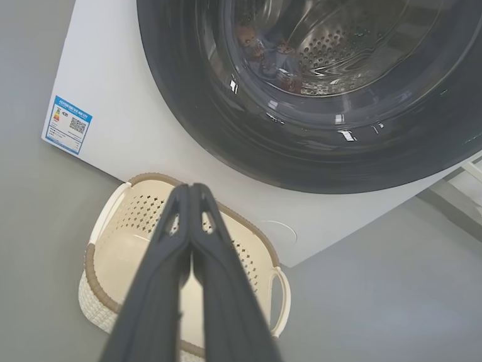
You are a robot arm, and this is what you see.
**Question:** How wide is the blue sticker from the gripper's point of view in inches? Return JSON.
**Answer:** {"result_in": 2.8}

